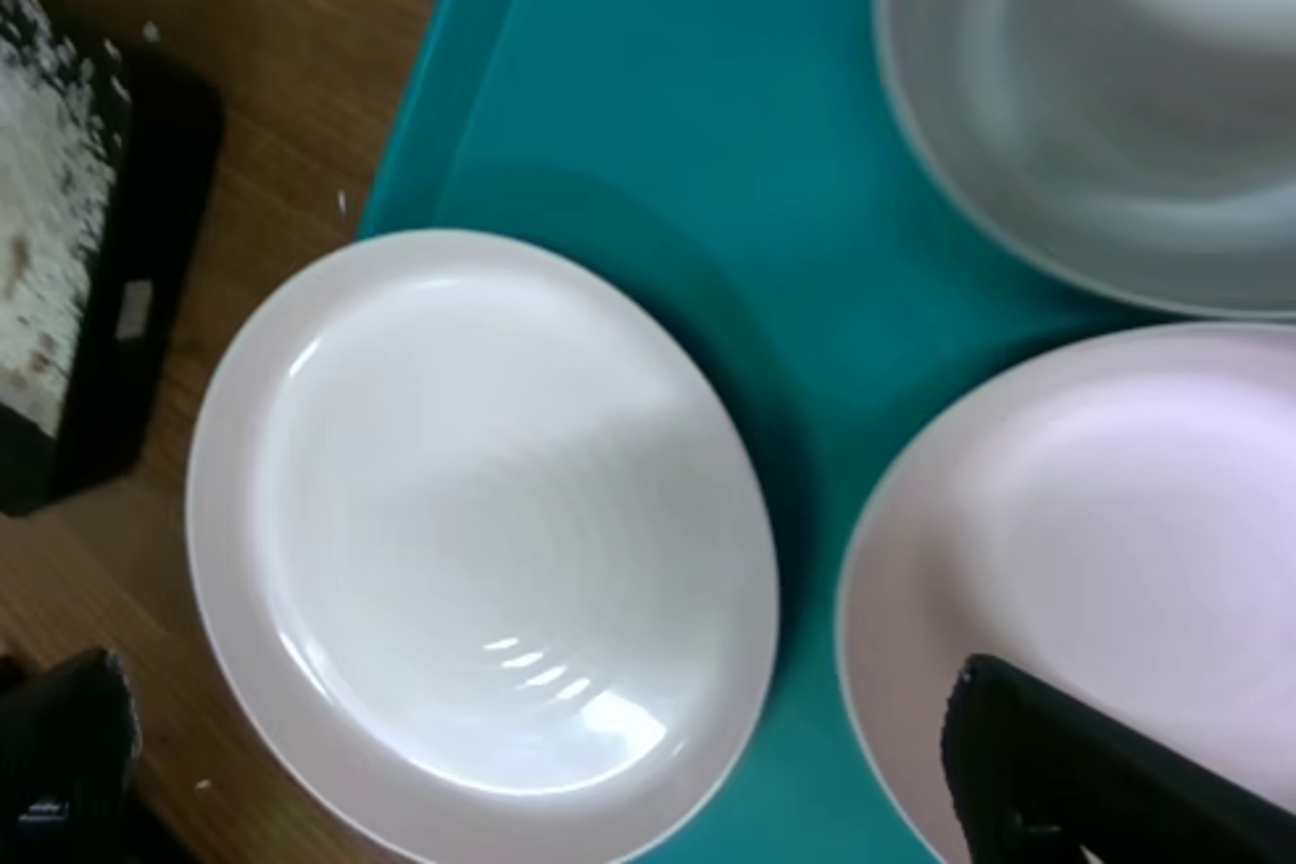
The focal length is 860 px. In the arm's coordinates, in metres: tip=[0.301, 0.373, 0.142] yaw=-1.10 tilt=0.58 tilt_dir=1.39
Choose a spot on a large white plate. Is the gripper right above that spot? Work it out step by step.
Large white plate: at (486, 562)
Going straight down, the gripper lands at: (790, 477)
Offset right in the picture ≈ -0.089 m
Offset up in the picture ≈ -0.034 m
Picture right, in the arm's axes = (cos(yaw), sin(yaw)) = (cos(-1.10), sin(-1.10)) = (0.454, -0.891)
Picture up, in the arm's axes = (-sin(yaw), cos(yaw)) = (0.891, 0.454)
Move = offset right × picture right + offset up × picture up = -0.089 × (0.454, -0.891) + (-0.034) × (0.891, 0.454) = (-0.071, 0.064) m
Goal = tip + move = (0.301, 0.373) + (-0.071, 0.064) = (0.230, 0.437) m
Distance to move = √((-0.071)² + 0.064²) = 0.096 m
Lined up (within 0.02 m)? 0.096 ≥ 0.02, so no
